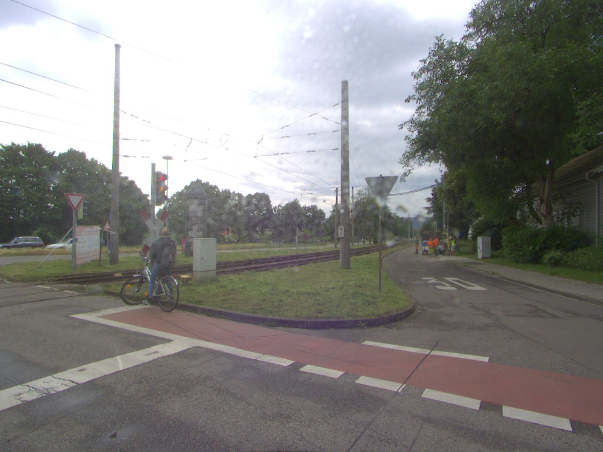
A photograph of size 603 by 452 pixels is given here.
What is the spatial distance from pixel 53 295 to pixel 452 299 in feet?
34.9

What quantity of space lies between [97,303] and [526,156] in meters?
21.3

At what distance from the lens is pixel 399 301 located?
28.1ft

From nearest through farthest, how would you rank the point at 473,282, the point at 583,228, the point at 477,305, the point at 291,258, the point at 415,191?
the point at 477,305, the point at 473,282, the point at 583,228, the point at 291,258, the point at 415,191

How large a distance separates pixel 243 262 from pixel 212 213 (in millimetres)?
54160

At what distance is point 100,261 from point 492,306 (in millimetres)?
16525

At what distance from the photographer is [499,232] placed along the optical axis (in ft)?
101

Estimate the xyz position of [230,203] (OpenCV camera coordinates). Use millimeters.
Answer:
(-14367, -4394, 74391)

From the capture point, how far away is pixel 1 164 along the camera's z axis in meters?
45.7

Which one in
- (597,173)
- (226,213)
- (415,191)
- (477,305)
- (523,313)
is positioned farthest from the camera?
(226,213)

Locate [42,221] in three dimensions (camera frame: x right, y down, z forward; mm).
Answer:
(-36766, -636, 50803)

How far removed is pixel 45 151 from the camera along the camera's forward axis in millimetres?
49939

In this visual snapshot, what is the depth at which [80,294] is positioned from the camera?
9623 mm

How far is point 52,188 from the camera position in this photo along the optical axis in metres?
51.5

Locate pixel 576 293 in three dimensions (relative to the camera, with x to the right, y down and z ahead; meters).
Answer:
(7.67, 1.83, 10.69)

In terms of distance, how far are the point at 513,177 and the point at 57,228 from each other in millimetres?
52871

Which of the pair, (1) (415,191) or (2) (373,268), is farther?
(1) (415,191)

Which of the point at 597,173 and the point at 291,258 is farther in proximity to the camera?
the point at 291,258

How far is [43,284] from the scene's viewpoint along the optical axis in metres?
11.4

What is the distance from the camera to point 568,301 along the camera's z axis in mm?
9890

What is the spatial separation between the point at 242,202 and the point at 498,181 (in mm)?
60742

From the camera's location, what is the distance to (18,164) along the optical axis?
4737 cm

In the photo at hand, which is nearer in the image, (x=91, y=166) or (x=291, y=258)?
(x=291, y=258)
